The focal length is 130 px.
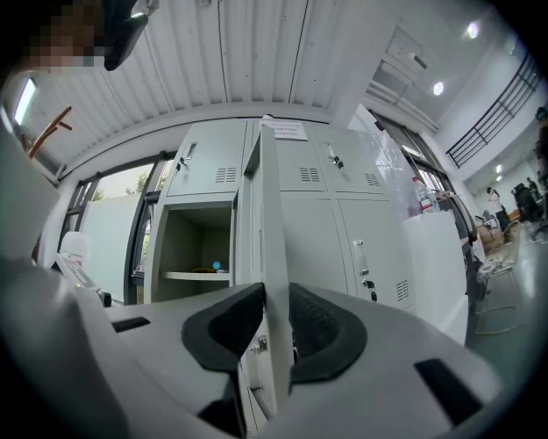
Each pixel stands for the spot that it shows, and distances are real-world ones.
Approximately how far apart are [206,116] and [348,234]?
1734mm

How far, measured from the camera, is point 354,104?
3.439 ft

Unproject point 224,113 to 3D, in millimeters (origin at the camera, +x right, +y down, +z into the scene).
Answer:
(-546, -1160, 1177)

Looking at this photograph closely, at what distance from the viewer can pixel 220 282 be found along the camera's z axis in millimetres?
660

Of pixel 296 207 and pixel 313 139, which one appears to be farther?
pixel 313 139

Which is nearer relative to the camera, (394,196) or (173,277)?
(173,277)

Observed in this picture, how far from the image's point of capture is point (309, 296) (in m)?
0.084

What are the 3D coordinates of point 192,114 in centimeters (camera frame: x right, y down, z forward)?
(-90.9, -115.4, 109.8)

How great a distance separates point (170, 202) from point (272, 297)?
0.448 metres

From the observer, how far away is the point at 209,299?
7.2cm

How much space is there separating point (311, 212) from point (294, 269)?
0.173 m

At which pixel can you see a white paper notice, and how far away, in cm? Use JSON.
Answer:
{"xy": [284, 130], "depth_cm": 53.8}

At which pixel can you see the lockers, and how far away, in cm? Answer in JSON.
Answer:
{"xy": [380, 231], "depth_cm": 38.9}

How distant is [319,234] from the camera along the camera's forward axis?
368mm

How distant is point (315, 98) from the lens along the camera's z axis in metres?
1.248

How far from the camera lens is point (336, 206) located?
16.05 inches

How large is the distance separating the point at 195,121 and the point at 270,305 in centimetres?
183.6

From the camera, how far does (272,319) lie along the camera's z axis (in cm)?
10.0

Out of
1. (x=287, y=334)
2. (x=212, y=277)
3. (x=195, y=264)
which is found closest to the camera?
(x=287, y=334)
